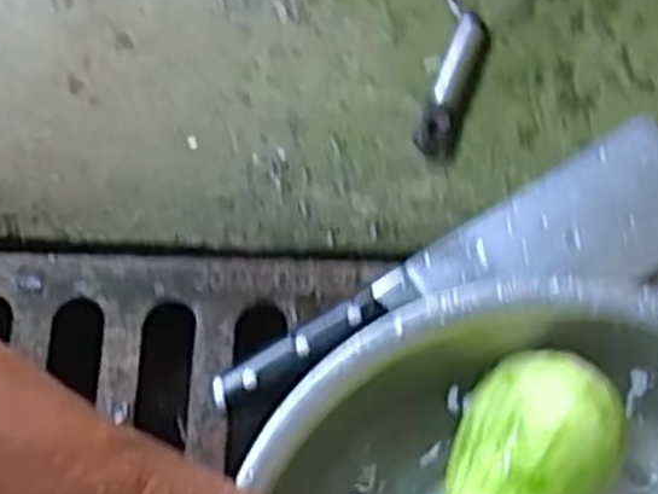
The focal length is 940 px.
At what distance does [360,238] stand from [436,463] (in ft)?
0.495

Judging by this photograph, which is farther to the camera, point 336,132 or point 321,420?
point 336,132

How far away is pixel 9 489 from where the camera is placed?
0.313 metres

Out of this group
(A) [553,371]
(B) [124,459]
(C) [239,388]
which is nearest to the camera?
(B) [124,459]

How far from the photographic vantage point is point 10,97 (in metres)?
0.603

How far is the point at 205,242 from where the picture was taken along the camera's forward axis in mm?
567

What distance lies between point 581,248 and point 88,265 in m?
0.284

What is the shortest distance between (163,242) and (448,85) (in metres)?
0.192

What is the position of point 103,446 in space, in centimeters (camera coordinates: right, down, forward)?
(-8.0, 7.1, 34.1)

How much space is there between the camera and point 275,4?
61.6 centimetres

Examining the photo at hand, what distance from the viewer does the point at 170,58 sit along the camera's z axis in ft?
1.981

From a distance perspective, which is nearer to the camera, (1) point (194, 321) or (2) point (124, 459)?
(2) point (124, 459)

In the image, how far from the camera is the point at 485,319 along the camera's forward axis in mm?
442

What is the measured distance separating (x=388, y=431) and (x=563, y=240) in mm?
154

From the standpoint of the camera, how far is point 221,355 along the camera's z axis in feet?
1.756

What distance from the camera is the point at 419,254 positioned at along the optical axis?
53.7 cm

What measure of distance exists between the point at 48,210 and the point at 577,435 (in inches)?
13.54

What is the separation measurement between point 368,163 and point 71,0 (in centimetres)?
21.8

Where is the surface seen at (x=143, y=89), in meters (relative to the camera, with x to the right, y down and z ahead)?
(-0.113, -0.095, 0.599)

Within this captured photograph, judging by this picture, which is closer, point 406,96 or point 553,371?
point 553,371

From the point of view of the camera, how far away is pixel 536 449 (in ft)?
1.360

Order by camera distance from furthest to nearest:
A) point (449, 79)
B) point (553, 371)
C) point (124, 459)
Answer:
point (449, 79) → point (553, 371) → point (124, 459)

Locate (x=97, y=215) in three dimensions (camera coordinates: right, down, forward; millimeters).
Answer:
(-137, -18, 578)
